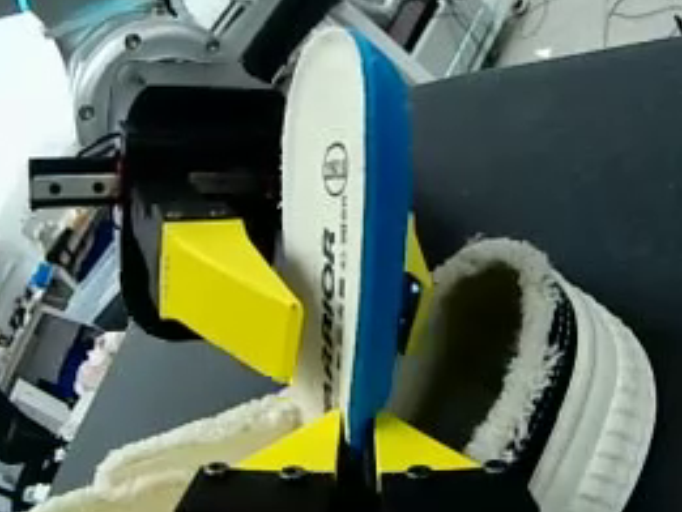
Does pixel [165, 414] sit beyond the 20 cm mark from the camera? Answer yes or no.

yes

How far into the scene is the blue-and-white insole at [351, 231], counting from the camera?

10.9 cm

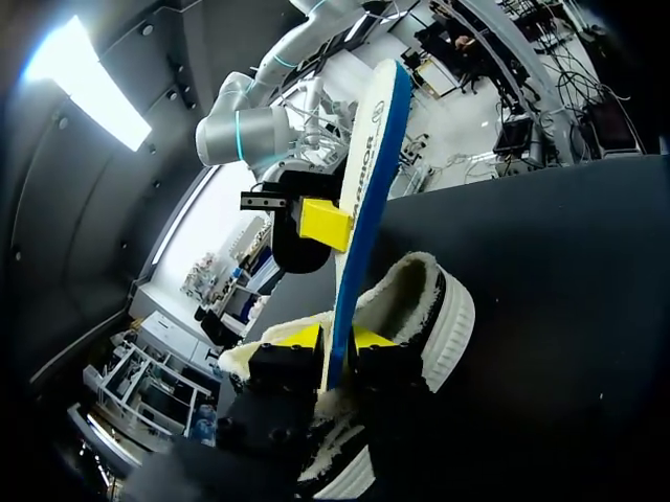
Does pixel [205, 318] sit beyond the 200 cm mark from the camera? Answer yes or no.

yes

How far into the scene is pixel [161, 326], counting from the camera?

291.6 cm

